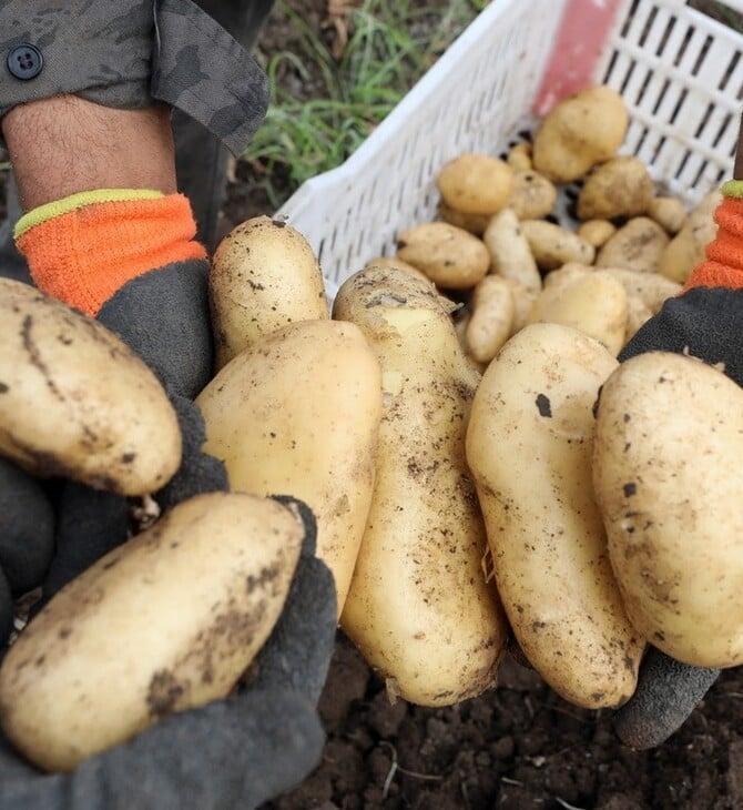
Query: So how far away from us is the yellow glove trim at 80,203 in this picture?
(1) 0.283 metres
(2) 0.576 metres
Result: (2) 0.576 metres
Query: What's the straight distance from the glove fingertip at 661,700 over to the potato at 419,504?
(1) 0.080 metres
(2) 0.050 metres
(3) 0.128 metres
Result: (3) 0.128 metres
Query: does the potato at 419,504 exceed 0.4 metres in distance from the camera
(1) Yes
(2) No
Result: (1) Yes
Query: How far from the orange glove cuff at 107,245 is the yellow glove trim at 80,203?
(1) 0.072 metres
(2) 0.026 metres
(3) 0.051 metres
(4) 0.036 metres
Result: (2) 0.026 metres
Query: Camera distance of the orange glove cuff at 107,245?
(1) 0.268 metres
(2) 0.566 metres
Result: (2) 0.566 metres
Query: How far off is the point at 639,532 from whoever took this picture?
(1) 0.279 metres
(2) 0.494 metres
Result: (2) 0.494 metres
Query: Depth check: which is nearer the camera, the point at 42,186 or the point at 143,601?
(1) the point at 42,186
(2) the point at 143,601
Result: (2) the point at 143,601
